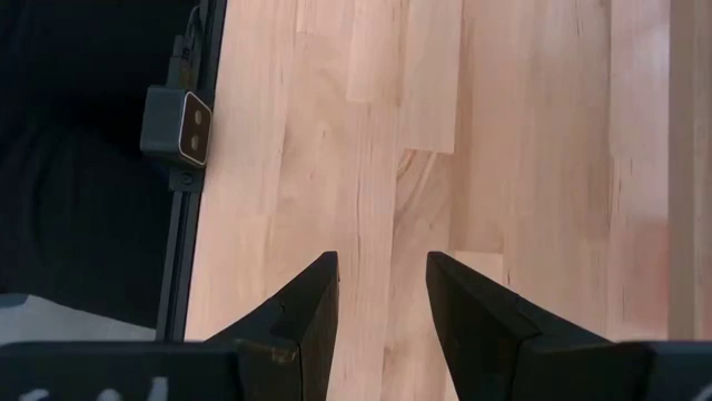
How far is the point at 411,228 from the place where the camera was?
292mm

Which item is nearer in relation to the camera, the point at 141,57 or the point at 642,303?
the point at 642,303

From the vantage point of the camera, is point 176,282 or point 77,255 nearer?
point 176,282

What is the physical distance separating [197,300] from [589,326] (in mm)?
313

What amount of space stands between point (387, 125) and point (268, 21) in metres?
0.130

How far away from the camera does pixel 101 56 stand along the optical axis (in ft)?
1.509

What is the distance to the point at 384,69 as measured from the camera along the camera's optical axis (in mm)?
303

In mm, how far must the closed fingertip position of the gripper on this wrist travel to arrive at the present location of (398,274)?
184

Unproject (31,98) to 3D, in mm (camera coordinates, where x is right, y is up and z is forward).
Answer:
(-397, 127, 445)

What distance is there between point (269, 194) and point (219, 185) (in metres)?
0.039

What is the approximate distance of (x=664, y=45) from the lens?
32.8 centimetres

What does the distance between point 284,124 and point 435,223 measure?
145mm

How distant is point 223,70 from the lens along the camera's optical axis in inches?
11.52

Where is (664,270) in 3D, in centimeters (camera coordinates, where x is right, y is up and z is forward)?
(26.4, -5.8, 30.6)

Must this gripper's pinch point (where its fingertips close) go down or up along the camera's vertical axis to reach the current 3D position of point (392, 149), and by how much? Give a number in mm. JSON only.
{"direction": "up", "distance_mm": 61}

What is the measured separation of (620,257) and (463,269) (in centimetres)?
28.8

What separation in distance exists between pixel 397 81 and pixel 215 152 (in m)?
0.158

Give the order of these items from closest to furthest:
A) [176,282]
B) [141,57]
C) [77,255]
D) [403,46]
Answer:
1. [176,282]
2. [403,46]
3. [77,255]
4. [141,57]

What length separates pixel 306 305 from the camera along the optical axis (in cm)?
7.1

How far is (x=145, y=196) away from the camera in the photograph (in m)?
0.458

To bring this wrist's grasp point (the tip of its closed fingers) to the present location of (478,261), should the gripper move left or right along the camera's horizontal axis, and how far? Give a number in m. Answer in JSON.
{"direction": "right", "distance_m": 0.090}

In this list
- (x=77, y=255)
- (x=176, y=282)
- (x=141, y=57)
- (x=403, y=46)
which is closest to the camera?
(x=176, y=282)

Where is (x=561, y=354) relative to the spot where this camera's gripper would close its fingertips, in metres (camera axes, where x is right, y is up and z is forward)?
(0.019, -0.003, -0.057)

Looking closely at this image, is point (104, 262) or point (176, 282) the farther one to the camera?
point (104, 262)

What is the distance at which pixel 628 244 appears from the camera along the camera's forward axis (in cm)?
30.6

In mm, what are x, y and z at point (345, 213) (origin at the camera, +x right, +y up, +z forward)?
(-7, -9, 289)

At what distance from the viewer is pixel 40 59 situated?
17.35 inches
